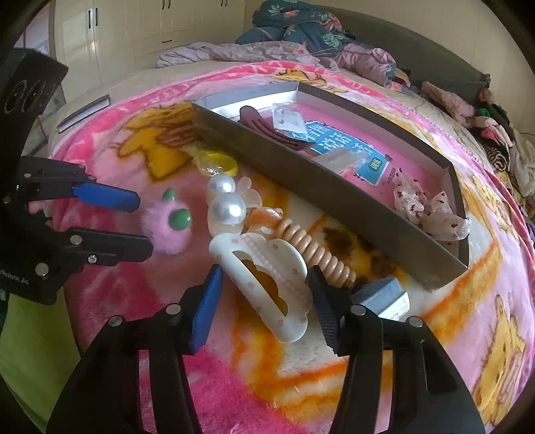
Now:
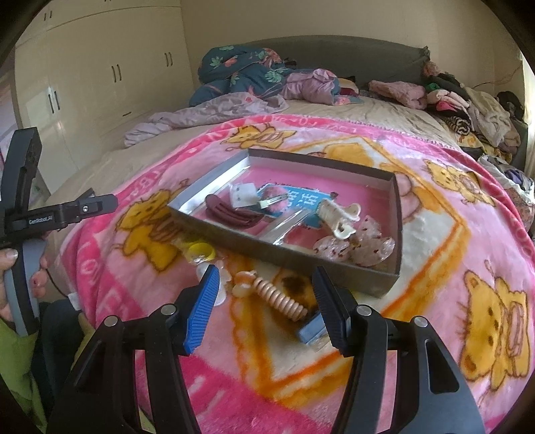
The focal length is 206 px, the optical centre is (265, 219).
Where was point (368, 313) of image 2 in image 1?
on the gripper
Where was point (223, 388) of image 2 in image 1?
[199, 371]
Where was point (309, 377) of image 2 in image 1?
[329, 379]
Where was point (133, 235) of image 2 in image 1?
[138, 135]
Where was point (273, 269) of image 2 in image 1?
[312, 213]
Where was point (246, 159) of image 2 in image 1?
[294, 93]
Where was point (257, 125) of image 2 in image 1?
[307, 72]
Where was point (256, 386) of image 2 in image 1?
[252, 379]
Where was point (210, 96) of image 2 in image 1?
[260, 39]
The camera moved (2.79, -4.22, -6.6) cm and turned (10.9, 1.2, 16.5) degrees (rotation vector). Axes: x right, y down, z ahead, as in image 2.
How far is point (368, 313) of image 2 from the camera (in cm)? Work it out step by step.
In image 1: it moves with the camera, so can't triangulate
Depth ≈ 7.0 cm
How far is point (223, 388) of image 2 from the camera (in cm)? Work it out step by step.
In image 1: (199, 371)
Lens distortion: too large to triangulate
Depth ≈ 13.9 cm
